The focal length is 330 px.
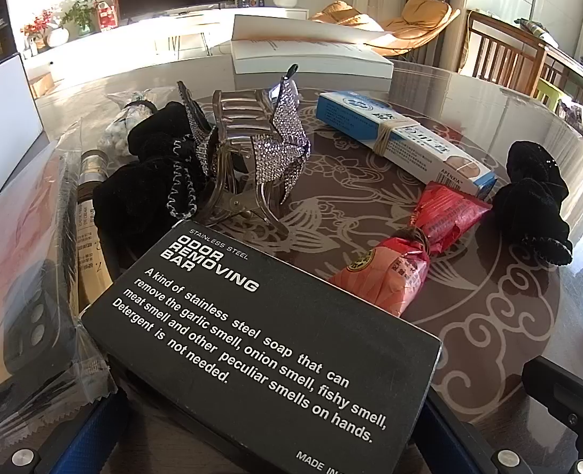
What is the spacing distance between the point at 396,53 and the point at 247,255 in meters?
2.325

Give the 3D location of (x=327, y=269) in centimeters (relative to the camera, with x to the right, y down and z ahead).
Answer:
(1.9, 1.7, 17.3)

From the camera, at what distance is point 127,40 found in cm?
213.2

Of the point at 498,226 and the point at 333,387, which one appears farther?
the point at 498,226

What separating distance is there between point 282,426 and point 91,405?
70 millimetres

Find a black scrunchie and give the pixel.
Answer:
(149, 178)

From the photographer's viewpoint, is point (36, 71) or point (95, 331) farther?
point (36, 71)

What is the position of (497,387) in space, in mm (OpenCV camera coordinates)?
(108, 71, 132)

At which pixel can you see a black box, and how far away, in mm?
(263, 356), 91 mm

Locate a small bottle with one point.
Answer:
(87,212)

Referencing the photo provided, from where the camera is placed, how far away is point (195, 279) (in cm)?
10.7

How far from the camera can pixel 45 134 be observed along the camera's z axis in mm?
287

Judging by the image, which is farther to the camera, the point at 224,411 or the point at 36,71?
the point at 36,71

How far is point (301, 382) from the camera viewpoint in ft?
0.286

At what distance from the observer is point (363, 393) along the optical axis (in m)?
0.087

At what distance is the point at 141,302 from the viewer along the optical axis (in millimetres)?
98

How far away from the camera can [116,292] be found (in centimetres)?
9.9

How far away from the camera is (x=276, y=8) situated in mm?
2281

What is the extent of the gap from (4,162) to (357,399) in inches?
13.50

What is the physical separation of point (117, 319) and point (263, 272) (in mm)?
52
